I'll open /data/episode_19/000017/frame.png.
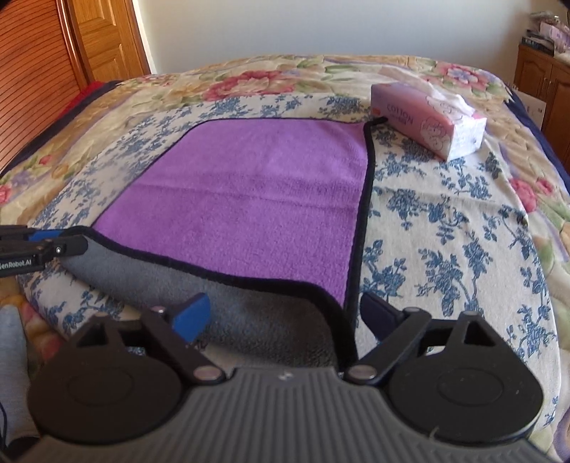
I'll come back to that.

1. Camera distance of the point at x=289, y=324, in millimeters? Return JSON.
{"estimate_mm": 136}
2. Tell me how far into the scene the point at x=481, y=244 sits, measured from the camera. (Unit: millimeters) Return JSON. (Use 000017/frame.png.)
{"estimate_mm": 186}
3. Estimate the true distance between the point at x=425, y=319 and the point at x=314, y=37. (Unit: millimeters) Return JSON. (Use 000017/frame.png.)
{"estimate_mm": 1622}
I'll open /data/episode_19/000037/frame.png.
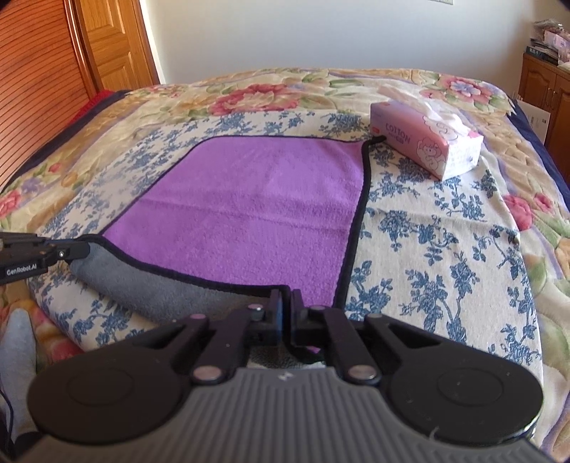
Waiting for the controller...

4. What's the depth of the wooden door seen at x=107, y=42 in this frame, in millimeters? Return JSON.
{"estimate_mm": 1033}
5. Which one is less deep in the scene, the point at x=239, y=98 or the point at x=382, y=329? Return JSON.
{"estimate": "point at x=382, y=329"}
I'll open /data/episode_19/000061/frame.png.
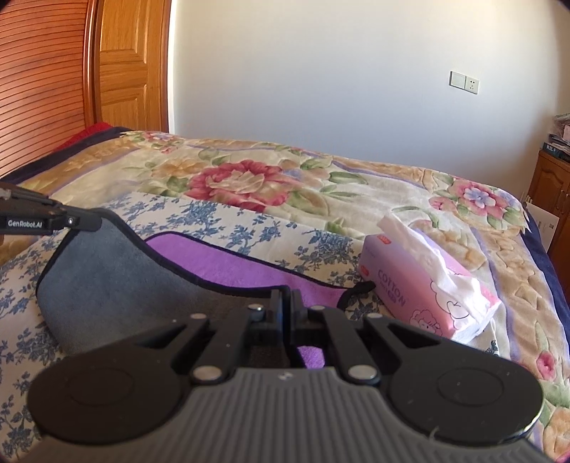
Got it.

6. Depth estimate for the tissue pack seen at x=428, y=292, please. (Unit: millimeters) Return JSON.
{"estimate_mm": 209}
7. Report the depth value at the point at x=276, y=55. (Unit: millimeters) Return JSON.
{"estimate_mm": 1284}
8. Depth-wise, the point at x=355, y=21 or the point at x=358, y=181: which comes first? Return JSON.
{"estimate": "point at x=358, y=181"}
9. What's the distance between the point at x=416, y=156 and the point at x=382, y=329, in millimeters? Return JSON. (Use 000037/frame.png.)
{"estimate_mm": 299}
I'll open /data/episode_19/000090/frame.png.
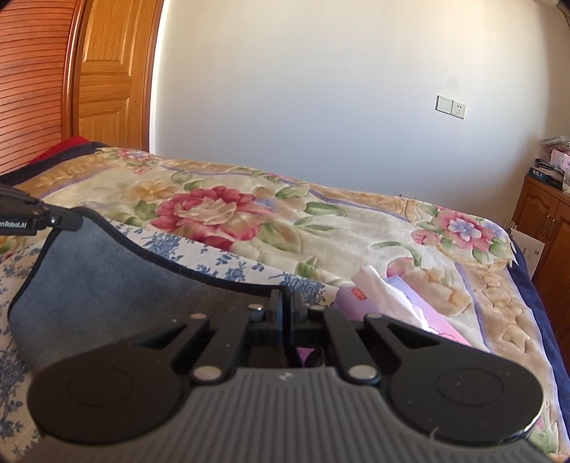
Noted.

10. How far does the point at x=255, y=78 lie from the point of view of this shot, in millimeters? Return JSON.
{"estimate_mm": 1331}
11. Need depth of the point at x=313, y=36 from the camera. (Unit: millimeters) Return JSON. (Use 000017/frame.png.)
{"estimate_mm": 1204}
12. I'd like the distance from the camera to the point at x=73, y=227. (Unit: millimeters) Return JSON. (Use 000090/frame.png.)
{"estimate_mm": 191}
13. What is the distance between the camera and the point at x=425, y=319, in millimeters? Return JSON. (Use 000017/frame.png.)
{"estimate_mm": 80}
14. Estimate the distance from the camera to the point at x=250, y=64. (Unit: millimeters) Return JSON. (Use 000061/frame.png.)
{"estimate_mm": 1360}
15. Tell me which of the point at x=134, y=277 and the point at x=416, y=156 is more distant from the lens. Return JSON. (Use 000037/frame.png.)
{"estimate": "point at x=416, y=156"}
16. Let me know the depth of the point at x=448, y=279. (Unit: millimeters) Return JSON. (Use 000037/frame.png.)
{"estimate_mm": 191}
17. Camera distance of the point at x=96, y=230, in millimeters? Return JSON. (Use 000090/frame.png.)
{"estimate_mm": 193}
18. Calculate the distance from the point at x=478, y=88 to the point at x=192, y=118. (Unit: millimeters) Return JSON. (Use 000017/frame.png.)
{"estimate_mm": 757}
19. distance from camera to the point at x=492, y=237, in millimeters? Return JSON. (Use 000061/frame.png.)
{"estimate_mm": 445}
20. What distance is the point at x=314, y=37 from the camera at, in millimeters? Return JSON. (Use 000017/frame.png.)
{"estimate_mm": 1212}
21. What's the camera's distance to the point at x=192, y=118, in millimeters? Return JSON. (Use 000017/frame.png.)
{"estimate_mm": 442}
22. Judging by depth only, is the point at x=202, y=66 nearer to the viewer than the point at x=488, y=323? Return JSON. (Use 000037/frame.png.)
{"estimate": false}
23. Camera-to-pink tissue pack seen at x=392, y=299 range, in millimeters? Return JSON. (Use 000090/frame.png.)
{"estimate_mm": 199}
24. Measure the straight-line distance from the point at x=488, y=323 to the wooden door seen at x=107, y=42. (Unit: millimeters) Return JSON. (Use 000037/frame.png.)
{"estimate_mm": 2019}
